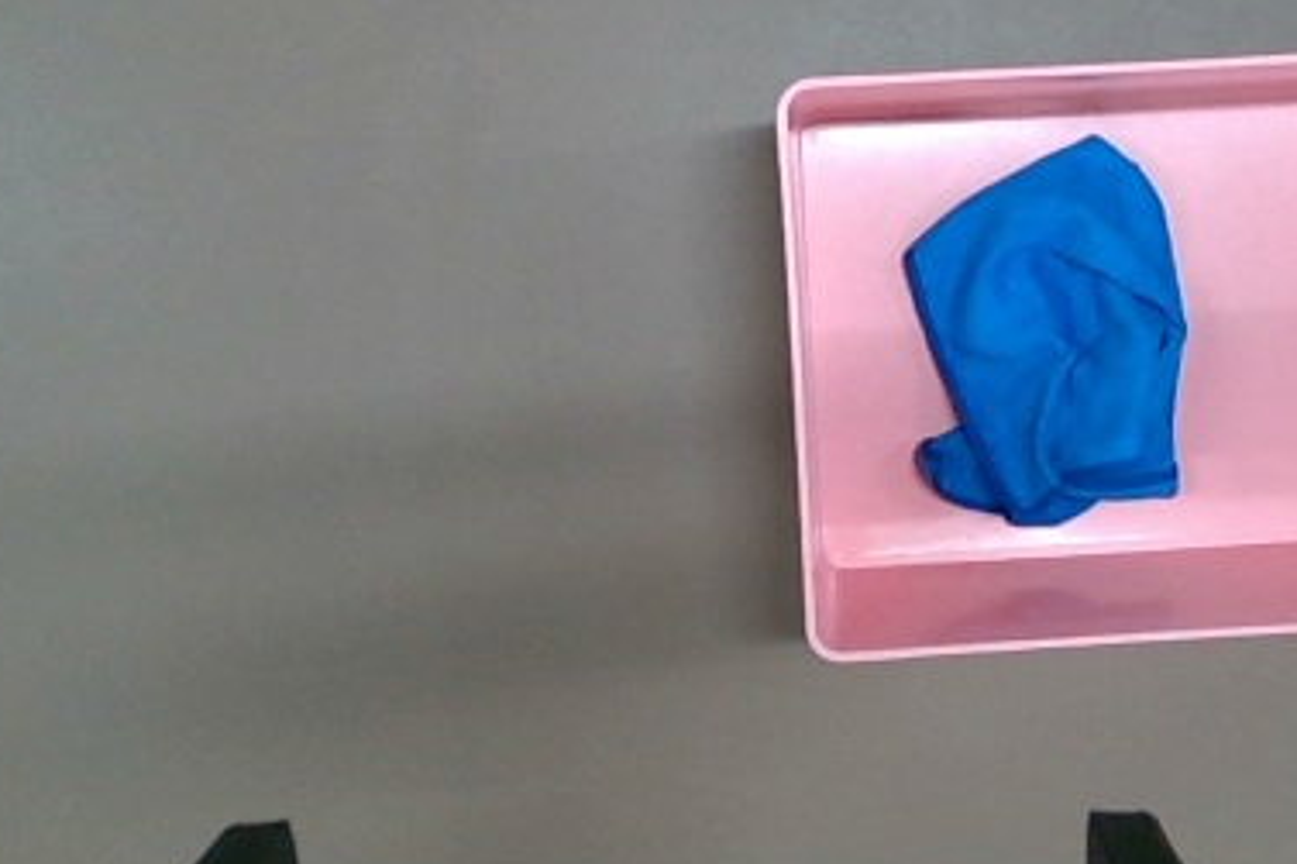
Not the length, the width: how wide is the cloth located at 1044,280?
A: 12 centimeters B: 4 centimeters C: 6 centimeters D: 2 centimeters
A
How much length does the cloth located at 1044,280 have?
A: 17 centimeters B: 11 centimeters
A
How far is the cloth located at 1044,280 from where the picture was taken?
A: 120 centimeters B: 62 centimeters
B
